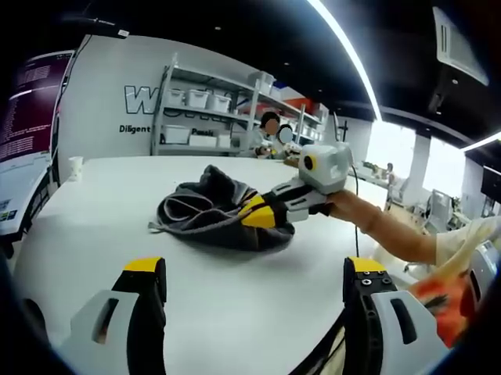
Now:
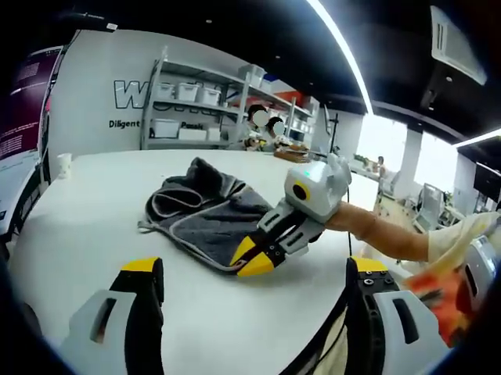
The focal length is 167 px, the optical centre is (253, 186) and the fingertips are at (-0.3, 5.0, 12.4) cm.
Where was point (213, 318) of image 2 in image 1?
[218, 318]
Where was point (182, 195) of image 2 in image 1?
[194, 201]
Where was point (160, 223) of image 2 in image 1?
[170, 226]
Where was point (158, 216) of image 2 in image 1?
[169, 219]
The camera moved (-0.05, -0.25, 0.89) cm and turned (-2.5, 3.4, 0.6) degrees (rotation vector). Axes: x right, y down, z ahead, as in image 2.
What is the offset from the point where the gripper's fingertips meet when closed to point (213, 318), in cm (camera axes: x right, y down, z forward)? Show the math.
In image 1: (218, 318)
Lens distortion: too large to triangulate
Depth by eye ≈ 13.8 cm
Right of the camera ≈ -4.5 cm
Down from the camera ≈ 14.6 cm
From the fingertips = (right, down, depth) − fingertips = (-4.5, 14.6, 13.8) − (-0.3, 5.0, 12.4) = (-4.2, 9.6, 1.4) cm
Between the fingers? no
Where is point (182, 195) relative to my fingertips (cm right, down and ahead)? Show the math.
In image 1: (194, 201)
Lens distortion: small
With the camera's turn undone = (194, 201) rotated by (2.5, -3.4, -0.6) degrees = (183, 195)
Shift in x = 183 − 182 = 1 px, too small to triangulate
Depth by eye ≈ 32.8 cm
Right of the camera ≈ -15.0 cm
Down from the camera ≈ 1.8 cm
From the fingertips = (right, down, depth) − fingertips = (-15.0, 1.8, 32.8) − (-0.3, 5.0, 12.4) = (-14.7, -3.2, 20.4) cm
Between the fingers? no
